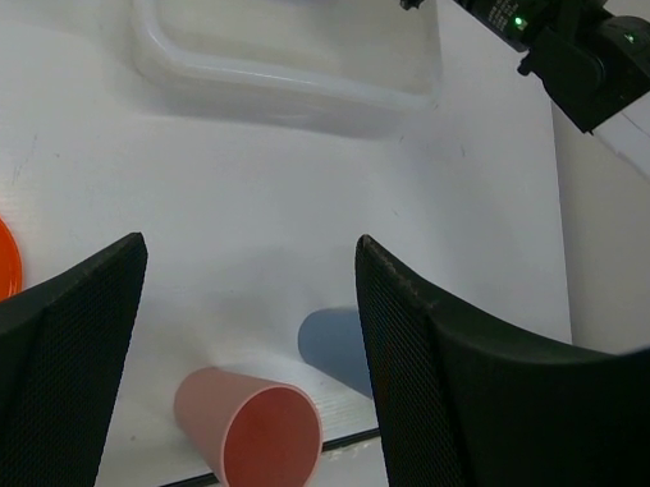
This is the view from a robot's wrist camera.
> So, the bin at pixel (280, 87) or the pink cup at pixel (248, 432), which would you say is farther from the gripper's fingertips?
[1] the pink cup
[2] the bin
1
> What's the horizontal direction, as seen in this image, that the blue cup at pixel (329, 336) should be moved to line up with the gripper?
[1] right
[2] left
2
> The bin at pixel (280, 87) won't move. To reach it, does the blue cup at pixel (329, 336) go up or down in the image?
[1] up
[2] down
1
